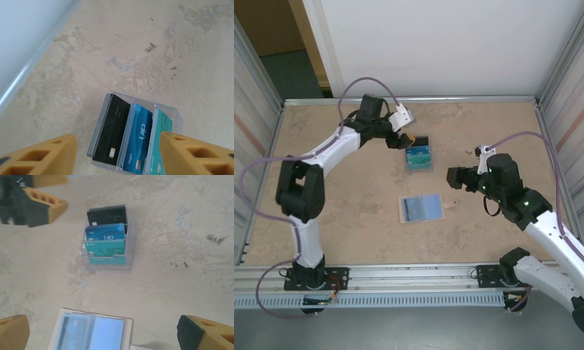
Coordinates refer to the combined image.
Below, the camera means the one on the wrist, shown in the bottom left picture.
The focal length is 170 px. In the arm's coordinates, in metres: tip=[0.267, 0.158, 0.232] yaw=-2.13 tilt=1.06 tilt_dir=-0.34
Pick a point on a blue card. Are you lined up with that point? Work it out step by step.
Blue card: at (105, 231)
Spot straight below the gripper: (151, 348)
Error right in the image ≈ -0.059 m
Error up in the image ≈ 0.222 m
Image right, in the arm's axes = (cos(yaw), sin(yaw)) = (cos(-2.13), sin(-2.13)) = (-0.531, -0.848)
Image up, in the arm's axes = (-sin(yaw), cos(yaw)) = (0.848, -0.531)
Move = error right × image right + error up × image up = -0.059 × (-0.531, -0.848) + 0.222 × (0.848, -0.531) = (0.220, -0.068) m
Goal = tip + move = (0.267, 0.158) + (0.220, -0.068) = (0.487, 0.090) m
Length of the move = √(0.220² + (-0.068)²) = 0.230 m
Lined up (within 0.02 m)? 0.230 ≥ 0.02, so no
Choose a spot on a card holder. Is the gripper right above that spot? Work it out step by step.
Card holder: at (108, 340)
Spot straight below the gripper: (151, 348)
Error right in the image ≈ -0.076 m
Error up in the image ≈ 0.016 m
Image right, in the arm's axes = (cos(yaw), sin(yaw)) = (cos(-2.13), sin(-2.13)) = (-0.531, -0.848)
Image up, in the arm's axes = (-sin(yaw), cos(yaw)) = (0.848, -0.531)
Move = error right × image right + error up × image up = -0.076 × (-0.531, -0.848) + 0.016 × (0.848, -0.531) = (0.054, 0.056) m
Goal = tip + move = (0.267, 0.158) + (0.054, 0.056) = (0.321, 0.214) m
Length of the move = √(0.054² + 0.056²) = 0.078 m
Lined up (within 0.02 m)? 0.078 ≥ 0.02, so no
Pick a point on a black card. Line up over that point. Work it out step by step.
Black card: at (107, 215)
Spot straight below the gripper: (151, 348)
Error right in the image ≈ -0.049 m
Error up in the image ≈ 0.254 m
Image right, in the arm's axes = (cos(yaw), sin(yaw)) = (cos(-2.13), sin(-2.13)) = (-0.531, -0.848)
Image up, in the arm's axes = (-sin(yaw), cos(yaw)) = (0.848, -0.531)
Move = error right × image right + error up × image up = -0.049 × (-0.531, -0.848) + 0.254 × (0.848, -0.531) = (0.241, -0.093) m
Goal = tip + move = (0.267, 0.158) + (0.241, -0.093) = (0.508, 0.065) m
Length of the move = √(0.241² + (-0.093)²) = 0.258 m
Lined up to begin with (within 0.02 m)? 0.258 ≥ 0.02, so no
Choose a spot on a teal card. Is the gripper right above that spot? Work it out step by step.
Teal card: at (104, 246)
Spot straight below the gripper: (151, 348)
Error right in the image ≈ -0.065 m
Error up in the image ≈ 0.191 m
Image right, in the arm's axes = (cos(yaw), sin(yaw)) = (cos(-2.13), sin(-2.13)) = (-0.531, -0.848)
Image up, in the arm's axes = (-sin(yaw), cos(yaw)) = (0.848, -0.531)
Move = error right × image right + error up × image up = -0.065 × (-0.531, -0.848) + 0.191 × (0.848, -0.531) = (0.196, -0.046) m
Goal = tip + move = (0.267, 0.158) + (0.196, -0.046) = (0.463, 0.112) m
Length of the move = √(0.196² + (-0.046)²) = 0.201 m
Lined up (within 0.02 m)? 0.201 ≥ 0.02, so no
